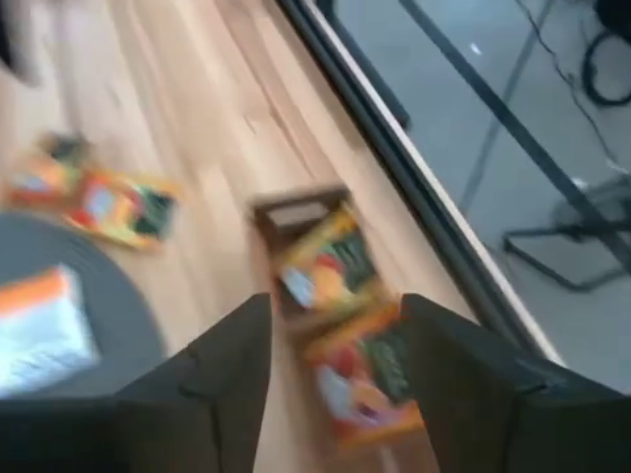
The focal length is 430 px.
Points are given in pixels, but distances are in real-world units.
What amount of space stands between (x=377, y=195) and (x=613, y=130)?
1.673 metres

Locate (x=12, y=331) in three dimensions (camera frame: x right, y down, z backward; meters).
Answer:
(-0.205, 0.064, -0.277)

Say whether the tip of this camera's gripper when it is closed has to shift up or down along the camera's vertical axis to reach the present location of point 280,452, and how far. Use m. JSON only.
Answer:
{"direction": "down", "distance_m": 0.117}

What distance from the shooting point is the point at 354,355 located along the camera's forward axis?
25.2 cm

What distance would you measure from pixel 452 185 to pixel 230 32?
1120mm

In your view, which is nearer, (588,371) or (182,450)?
(182,450)

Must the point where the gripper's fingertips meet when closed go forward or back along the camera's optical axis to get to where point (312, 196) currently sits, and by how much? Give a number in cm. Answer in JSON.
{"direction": "forward", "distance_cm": 17.6}

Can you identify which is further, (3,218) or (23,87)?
(23,87)

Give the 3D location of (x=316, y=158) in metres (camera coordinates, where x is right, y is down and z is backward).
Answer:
(0.000, -0.070, -0.384)

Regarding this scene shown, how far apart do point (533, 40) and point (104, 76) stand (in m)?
1.974

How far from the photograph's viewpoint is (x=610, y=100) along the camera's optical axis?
5.450ft

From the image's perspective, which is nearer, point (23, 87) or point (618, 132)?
point (23, 87)

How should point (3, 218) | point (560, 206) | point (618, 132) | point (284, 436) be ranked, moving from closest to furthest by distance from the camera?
point (284, 436) → point (3, 218) → point (560, 206) → point (618, 132)

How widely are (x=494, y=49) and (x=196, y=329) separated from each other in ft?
6.338

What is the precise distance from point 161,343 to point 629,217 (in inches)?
45.74

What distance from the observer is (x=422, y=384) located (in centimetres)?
9.3

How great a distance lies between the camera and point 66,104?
39.1 centimetres

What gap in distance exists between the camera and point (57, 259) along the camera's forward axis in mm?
313

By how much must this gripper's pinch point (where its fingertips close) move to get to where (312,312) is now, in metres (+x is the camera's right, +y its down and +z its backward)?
(-0.009, 0.031, -0.171)

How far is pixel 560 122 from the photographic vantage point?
5.319ft

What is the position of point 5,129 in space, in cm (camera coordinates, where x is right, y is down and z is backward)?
(-28.0, -9.7, -37.2)

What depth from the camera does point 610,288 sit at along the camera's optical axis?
4.245ft

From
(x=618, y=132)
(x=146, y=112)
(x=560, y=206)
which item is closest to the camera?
(x=146, y=112)

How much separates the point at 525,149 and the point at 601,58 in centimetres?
65.0

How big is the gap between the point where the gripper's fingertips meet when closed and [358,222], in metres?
0.186

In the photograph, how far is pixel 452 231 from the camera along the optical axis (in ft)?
1.112

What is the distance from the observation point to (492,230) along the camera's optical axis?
4.463 feet
